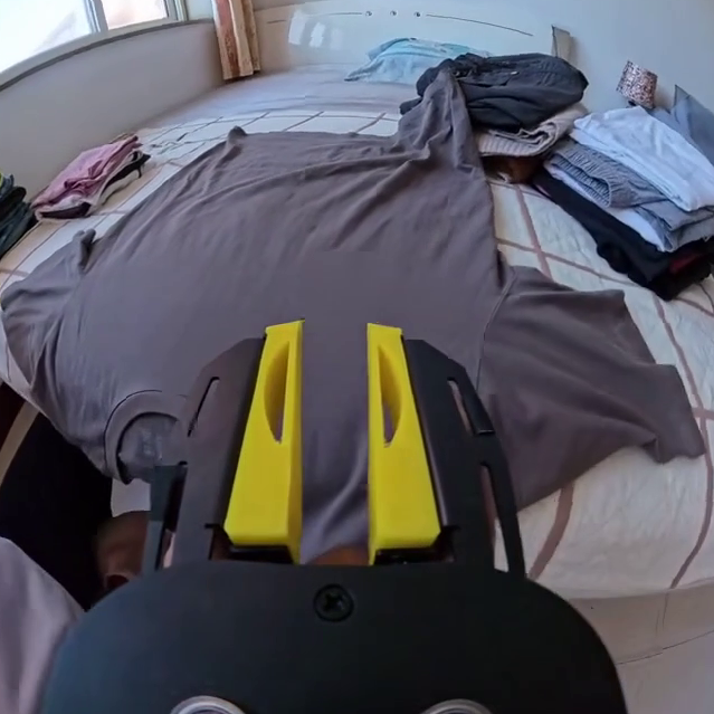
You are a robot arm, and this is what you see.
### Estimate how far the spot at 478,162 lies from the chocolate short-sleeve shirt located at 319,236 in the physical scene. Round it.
They're about 14 inches apart.

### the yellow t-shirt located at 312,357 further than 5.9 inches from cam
This photo doesn't show any yellow t-shirt.

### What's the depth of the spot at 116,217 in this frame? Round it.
Looks like 18 inches.

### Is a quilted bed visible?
yes

